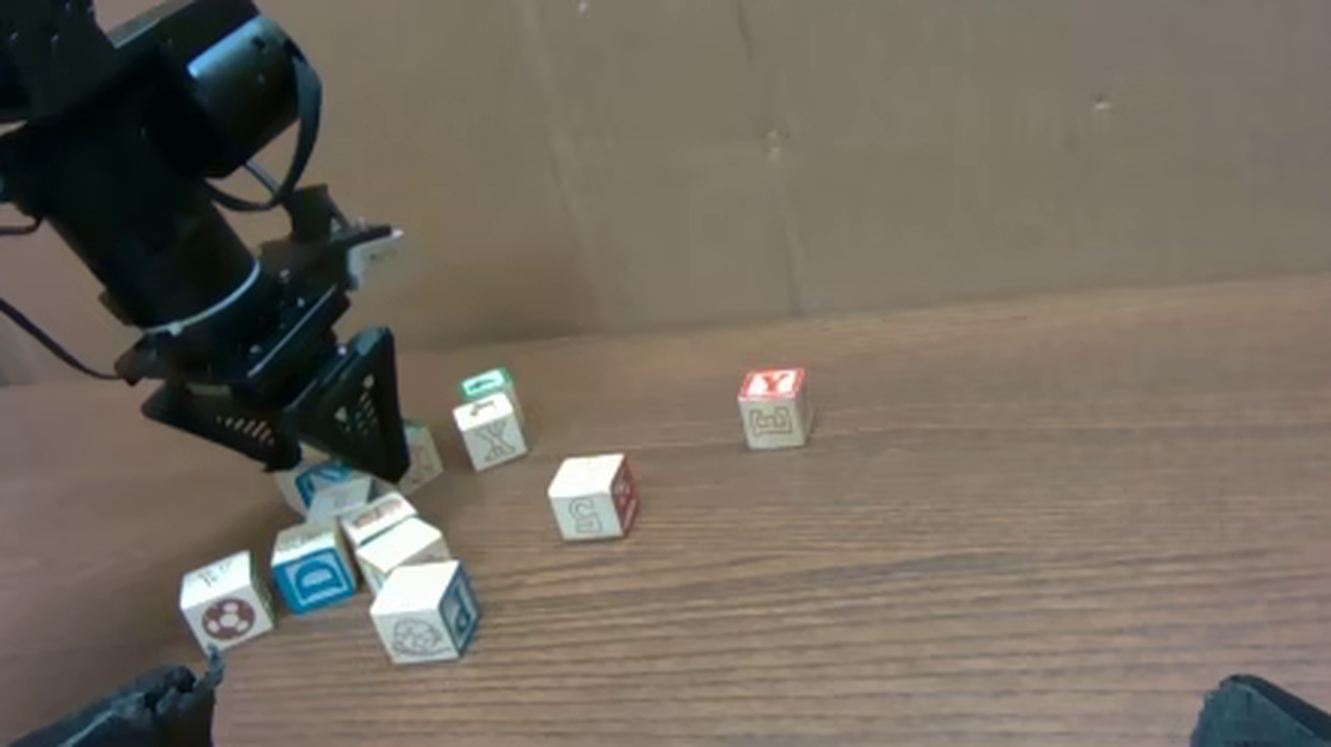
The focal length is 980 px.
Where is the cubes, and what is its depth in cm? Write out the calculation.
Pixel: (423, 612)
Edge pixels: (375, 621), (476, 606)
Size in pixels = √((476 − 375)² + (621 − 606)²) = 102 px
Real size ≈ 4.1 cm
Depth = focal length × real size / size in pixels = 980 × 4.1 / 102 = 39.4 cm
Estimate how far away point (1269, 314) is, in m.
0.522
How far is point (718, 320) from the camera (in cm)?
67.7
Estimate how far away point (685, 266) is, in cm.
66.4
